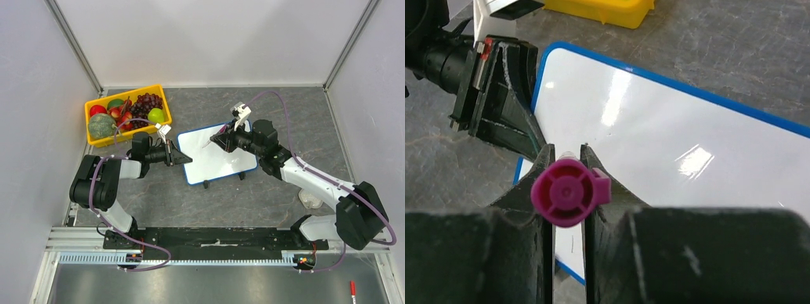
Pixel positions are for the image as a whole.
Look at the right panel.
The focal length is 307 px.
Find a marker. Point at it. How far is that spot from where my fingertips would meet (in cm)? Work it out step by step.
Where the fingertips would meet: at (568, 154), depth ≈ 14.9 cm
Marker: at (562, 192), depth ≈ 7.9 cm
Forward = object depth - fingertip depth = 7.9 - 14.9 = -7.0 cm
Right of the fingertips ≈ 0.0 cm
Down from the fingertips ≈ 0.2 cm
Straight-line distance = √(forward² + right² + down²) = √((-7.0)² + 0.0² + 0.2²) = 7.0 cm
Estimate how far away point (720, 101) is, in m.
0.208
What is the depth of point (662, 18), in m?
0.442
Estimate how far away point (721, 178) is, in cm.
21.3
